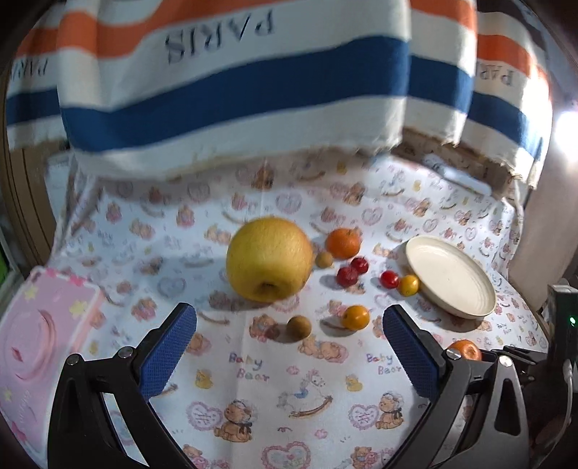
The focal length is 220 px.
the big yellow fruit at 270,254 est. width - 0.083 m
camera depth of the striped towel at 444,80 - 0.169 m
